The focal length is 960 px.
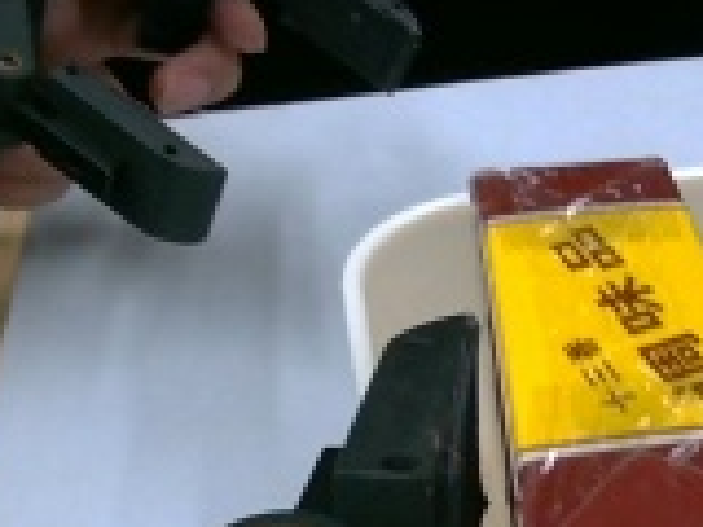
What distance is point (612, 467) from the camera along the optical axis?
0.073 m

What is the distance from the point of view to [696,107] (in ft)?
1.286

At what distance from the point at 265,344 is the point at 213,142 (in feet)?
0.458

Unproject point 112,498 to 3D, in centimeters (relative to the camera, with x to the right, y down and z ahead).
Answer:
(-5.8, 5.9, 24.8)

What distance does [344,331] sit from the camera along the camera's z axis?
11.55 inches

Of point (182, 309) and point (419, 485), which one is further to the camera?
point (182, 309)

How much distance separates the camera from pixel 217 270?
1.086 feet

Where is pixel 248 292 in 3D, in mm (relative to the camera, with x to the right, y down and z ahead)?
(-31, 10, 318)

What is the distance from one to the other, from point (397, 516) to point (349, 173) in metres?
0.306

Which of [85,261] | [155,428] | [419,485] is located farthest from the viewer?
[85,261]

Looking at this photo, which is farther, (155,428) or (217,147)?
(217,147)

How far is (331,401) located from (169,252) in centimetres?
10.3

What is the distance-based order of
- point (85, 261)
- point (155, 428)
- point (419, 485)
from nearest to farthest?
point (419, 485) < point (155, 428) < point (85, 261)

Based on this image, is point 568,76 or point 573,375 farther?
point 568,76

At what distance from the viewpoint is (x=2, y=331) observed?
31.7 cm

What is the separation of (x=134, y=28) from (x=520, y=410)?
0.834ft

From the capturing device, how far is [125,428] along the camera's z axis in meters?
0.270

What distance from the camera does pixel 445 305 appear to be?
17.7 centimetres

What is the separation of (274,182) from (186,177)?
0.477 ft

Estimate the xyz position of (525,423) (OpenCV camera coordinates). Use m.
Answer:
(0.014, 0.013, 0.078)

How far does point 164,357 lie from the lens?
293 mm

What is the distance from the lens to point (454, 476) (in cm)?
7.9
